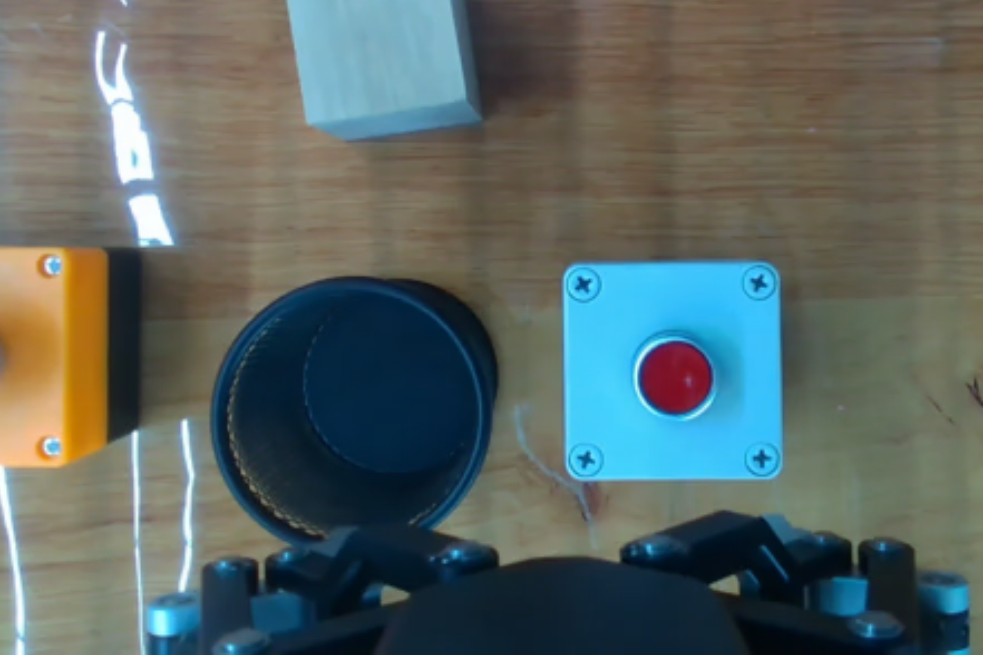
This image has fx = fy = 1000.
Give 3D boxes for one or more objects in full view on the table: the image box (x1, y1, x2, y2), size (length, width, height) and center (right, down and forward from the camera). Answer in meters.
- black cup: [212, 278, 497, 544], [0.088, 0.088, 0.096], [-0.041, 0.024, 0.380] m

